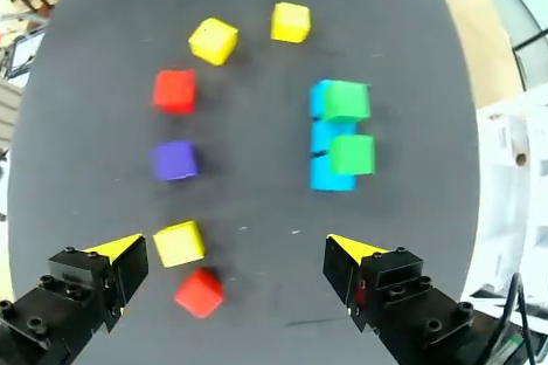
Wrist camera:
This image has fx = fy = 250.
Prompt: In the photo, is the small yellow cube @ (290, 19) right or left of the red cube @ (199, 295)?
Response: right

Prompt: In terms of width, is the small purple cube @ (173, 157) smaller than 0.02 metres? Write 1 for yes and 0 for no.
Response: 0

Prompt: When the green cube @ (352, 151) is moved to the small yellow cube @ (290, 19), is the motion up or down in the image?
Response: up

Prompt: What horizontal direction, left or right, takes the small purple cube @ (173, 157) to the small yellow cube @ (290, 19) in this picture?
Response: right

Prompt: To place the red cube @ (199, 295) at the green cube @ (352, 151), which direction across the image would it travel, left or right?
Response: right

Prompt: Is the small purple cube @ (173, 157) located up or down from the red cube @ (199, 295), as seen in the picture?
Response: up

